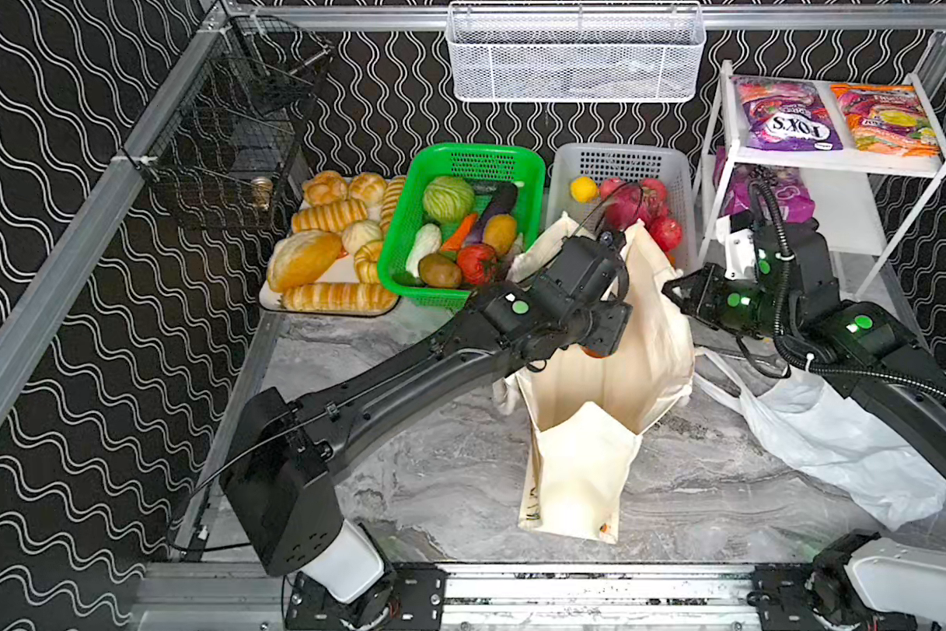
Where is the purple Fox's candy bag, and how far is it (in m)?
(778, 114), 0.806 m
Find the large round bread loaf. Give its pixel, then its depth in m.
(294, 258), 1.040 m
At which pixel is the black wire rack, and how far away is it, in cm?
(230, 155), 94.0 cm
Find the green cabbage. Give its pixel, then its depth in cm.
(445, 198), 110.1 cm
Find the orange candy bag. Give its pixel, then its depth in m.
(884, 119), 0.810 m
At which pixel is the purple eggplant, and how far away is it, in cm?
(503, 193), 117.5 cm
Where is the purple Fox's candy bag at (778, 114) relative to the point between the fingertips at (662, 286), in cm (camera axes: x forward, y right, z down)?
4.6, 16.9, -23.6
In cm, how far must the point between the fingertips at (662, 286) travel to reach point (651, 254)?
5.1
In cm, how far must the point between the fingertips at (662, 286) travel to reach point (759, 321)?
16.3
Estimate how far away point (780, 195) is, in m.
0.91
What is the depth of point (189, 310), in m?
0.87
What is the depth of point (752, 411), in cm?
87.1
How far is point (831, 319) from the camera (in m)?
0.55
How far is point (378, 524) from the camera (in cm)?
82.4
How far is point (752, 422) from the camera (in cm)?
86.5
